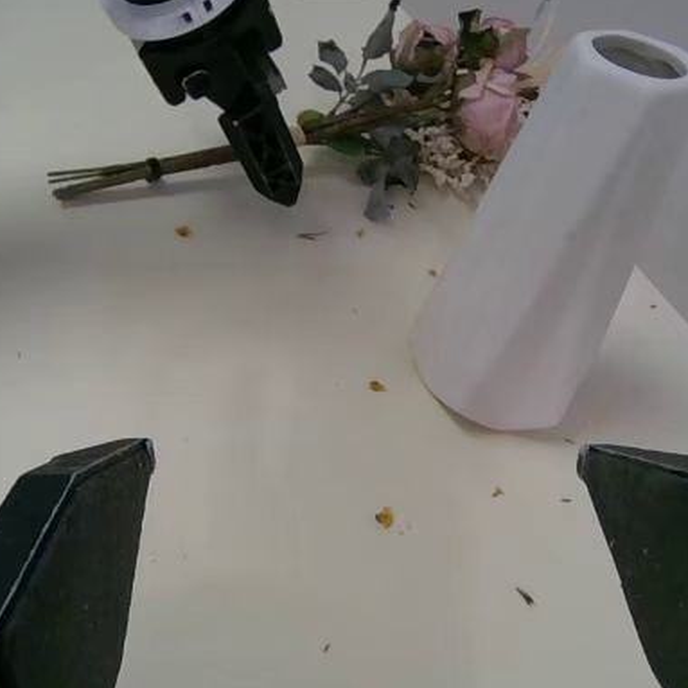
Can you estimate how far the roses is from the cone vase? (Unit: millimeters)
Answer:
About 206 mm.
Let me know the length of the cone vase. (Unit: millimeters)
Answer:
About 152 mm.
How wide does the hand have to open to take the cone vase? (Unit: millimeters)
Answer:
About 58 mm.
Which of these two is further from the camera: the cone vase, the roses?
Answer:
The roses.
